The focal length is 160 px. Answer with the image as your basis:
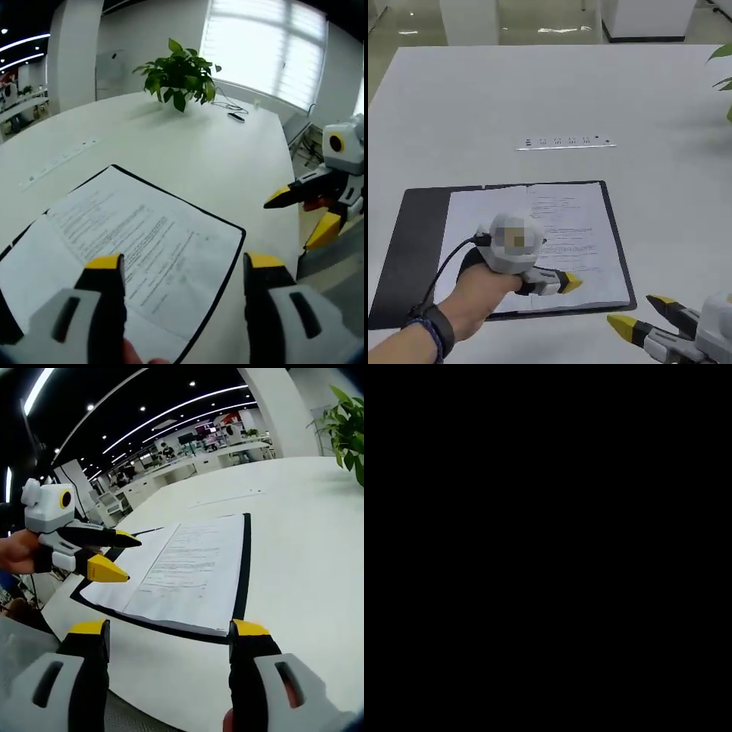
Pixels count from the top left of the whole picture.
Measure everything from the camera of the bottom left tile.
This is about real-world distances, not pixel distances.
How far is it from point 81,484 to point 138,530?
15.089 ft

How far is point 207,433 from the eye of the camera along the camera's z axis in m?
4.030

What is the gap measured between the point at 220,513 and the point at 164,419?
20.381 feet

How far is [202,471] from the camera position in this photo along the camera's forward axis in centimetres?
224.1

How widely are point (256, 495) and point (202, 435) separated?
5038 mm

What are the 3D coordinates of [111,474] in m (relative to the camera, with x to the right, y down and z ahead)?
(-2.429, -2.692, 4.802)

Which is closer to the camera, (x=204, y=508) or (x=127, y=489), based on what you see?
(x=204, y=508)

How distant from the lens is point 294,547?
0.772ft

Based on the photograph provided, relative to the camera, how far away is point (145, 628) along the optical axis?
8.93 inches

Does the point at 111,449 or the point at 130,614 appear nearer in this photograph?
the point at 130,614

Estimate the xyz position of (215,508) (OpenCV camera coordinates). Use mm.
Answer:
(106, -133, 492)

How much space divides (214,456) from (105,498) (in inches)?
92.24

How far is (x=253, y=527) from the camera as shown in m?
0.331

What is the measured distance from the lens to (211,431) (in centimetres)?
396.5

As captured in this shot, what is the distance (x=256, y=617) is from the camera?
0.177 meters

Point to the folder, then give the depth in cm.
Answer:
(182, 568), 29.8 cm

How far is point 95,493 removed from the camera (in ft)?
11.231

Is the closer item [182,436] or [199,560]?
[199,560]
